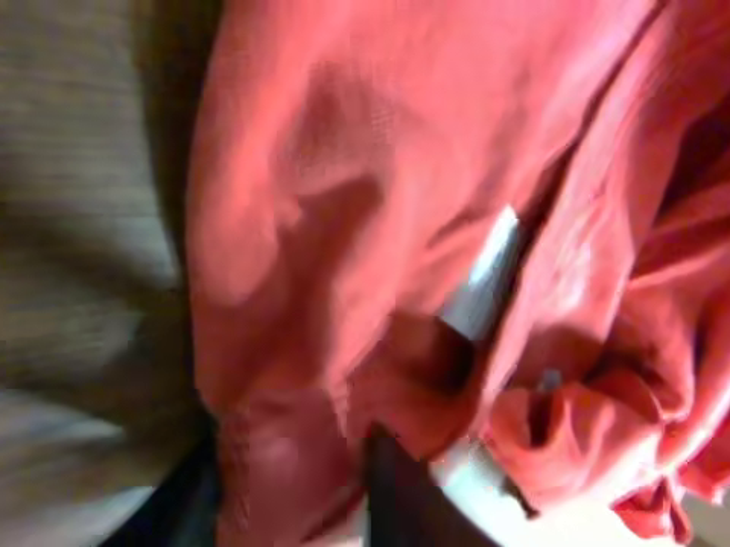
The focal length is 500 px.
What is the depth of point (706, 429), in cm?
17.8
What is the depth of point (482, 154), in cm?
10.3
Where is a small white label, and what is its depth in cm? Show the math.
Location: (479, 274)
Opposite edges: (457, 333), (518, 236)
Size in the image = sqrt((518 - 457)^2 + (333 - 236)^2) = 115 px
True size ≈ 2.9 cm
Depth = focal length * true size / size in the image = 500 * 2.9 / 115 = 12.6 cm
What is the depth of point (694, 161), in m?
0.150
